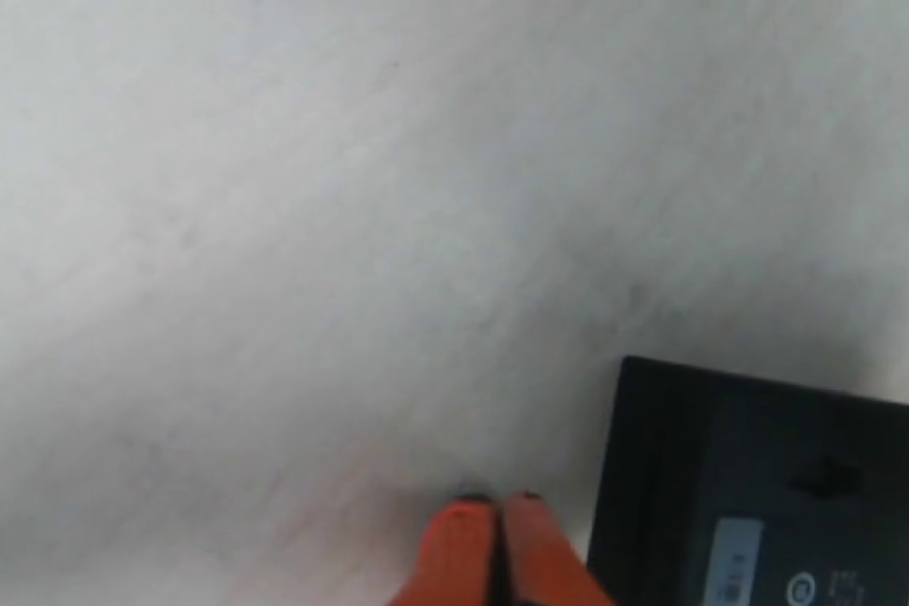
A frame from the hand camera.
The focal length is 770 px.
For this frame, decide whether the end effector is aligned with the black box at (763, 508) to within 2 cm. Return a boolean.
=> false
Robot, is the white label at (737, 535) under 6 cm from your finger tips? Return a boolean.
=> true
